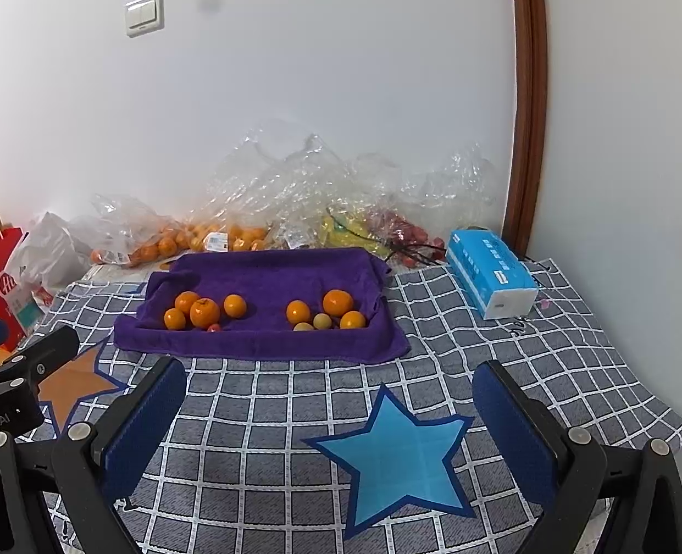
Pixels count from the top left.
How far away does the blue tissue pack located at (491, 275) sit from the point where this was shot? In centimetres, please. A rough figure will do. 44 cm
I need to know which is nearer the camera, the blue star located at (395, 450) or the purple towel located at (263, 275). The blue star
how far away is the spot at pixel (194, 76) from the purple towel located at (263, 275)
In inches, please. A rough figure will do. 17 in
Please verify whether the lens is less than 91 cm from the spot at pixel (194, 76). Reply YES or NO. YES
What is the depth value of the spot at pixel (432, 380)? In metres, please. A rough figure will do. 0.36 m
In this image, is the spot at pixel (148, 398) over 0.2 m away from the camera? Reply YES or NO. NO
